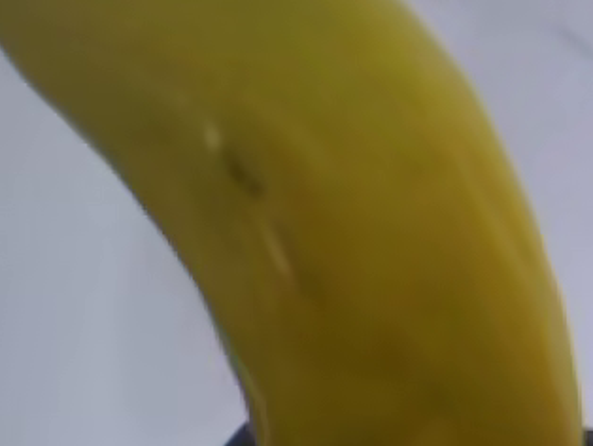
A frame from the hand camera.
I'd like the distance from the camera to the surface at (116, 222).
About 25.5cm.
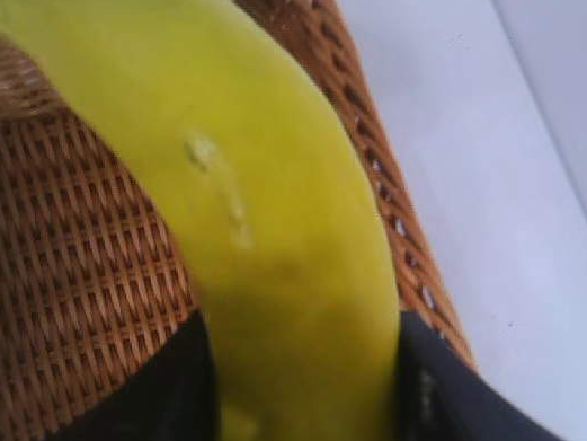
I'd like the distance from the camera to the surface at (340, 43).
About 18.2cm.
